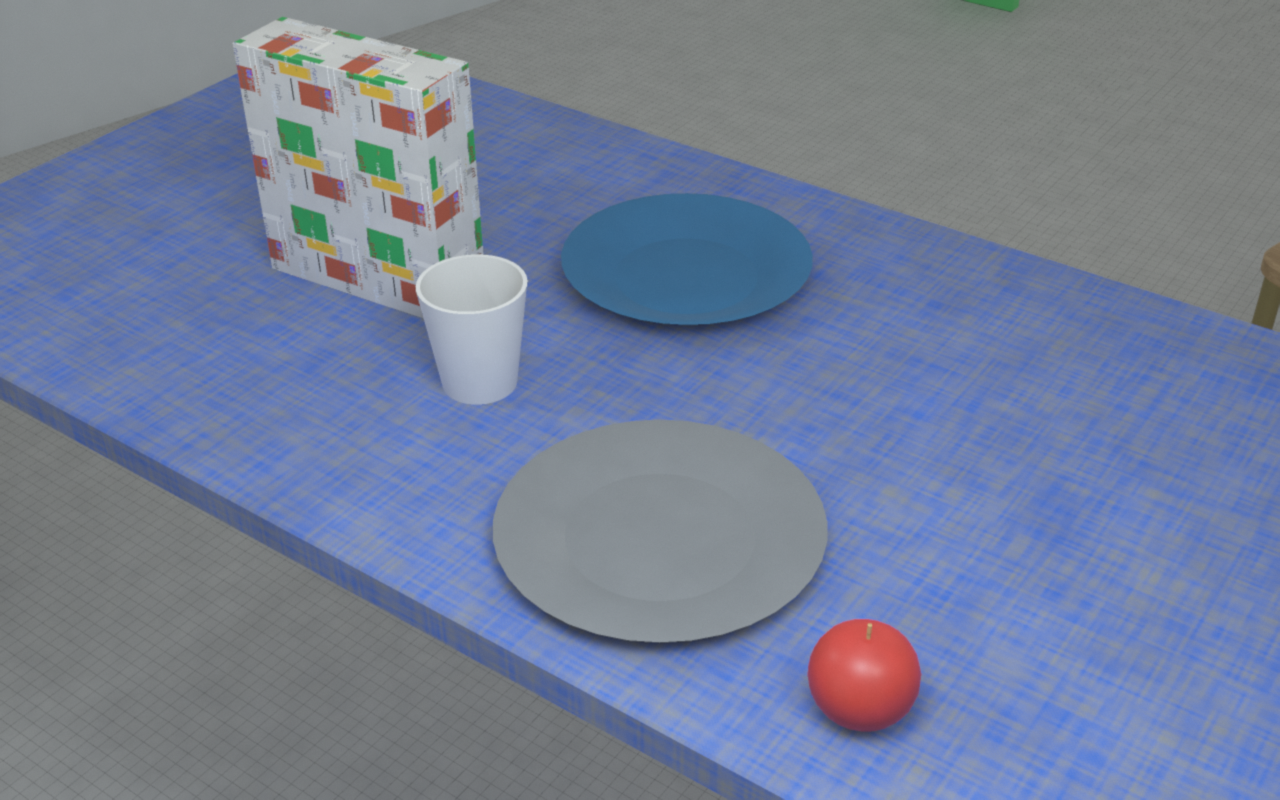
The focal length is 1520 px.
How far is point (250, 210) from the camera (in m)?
1.36
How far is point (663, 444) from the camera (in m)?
1.07
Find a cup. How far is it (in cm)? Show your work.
Position in the image: (475, 337)
Opposite edges: (471, 255), (471, 403)
Span in the image = 403 - 255 = 148 px
True span: about 11.0 cm
Depth = focal length * true span / span in the image = 1520 * 11.0 / 148 = 113.0 cm
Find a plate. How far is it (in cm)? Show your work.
Position in the image: (686, 258)
Opposite edges: (561, 259), (812, 259)
Span in the image = 812 - 561 = 251 px
True span: about 20.6 cm
Depth = focal length * true span / span in the image = 1520 * 20.6 / 251 = 124.7 cm
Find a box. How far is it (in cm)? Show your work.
Position in the image: (359, 158)
Opposite edges: (349, 33), (370, 300)
Span in the image = sqrt((370 - 349)^2 + (300 - 33)^2) = 268 px
True span: about 21.2 cm
Depth = focal length * true span / span in the image = 1520 * 21.2 / 268 = 120.2 cm
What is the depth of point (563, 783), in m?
1.89
